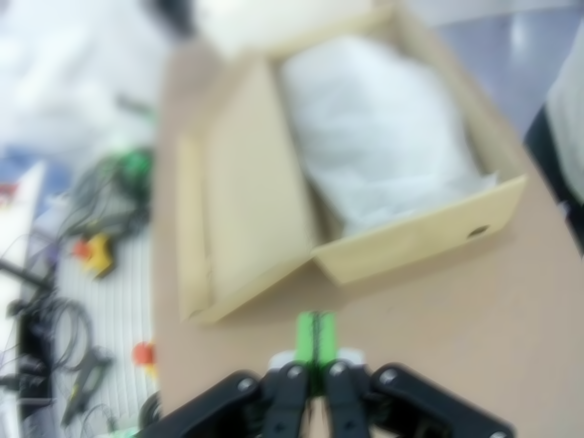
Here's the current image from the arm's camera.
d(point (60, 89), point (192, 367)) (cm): 72
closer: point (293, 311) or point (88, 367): point (293, 311)
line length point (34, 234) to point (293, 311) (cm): 100
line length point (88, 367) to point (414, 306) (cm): 65
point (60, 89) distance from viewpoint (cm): 64
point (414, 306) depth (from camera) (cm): 33
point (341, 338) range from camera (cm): 35
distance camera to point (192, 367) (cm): 42
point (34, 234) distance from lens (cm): 91
